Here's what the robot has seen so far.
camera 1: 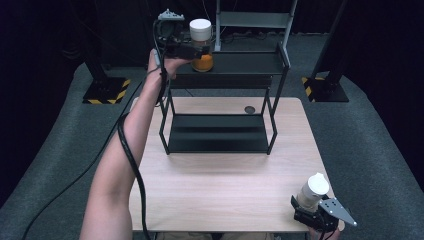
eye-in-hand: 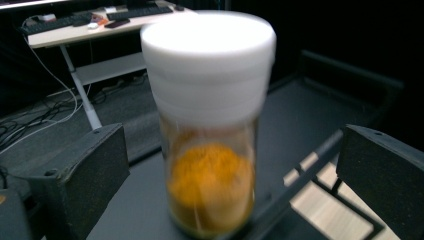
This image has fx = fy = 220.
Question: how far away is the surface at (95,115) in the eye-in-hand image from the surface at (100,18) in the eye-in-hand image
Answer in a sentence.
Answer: It comes to 0.71 metres.

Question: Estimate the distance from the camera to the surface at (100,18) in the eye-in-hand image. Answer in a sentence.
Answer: It's about 1.34 metres away.

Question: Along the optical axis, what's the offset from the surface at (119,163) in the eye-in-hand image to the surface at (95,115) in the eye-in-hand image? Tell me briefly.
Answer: By about 1.59 metres.

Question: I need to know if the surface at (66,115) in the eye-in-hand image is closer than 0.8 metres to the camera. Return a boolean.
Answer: False

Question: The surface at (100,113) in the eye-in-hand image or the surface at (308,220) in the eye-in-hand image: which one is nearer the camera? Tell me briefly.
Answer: The surface at (308,220) in the eye-in-hand image.

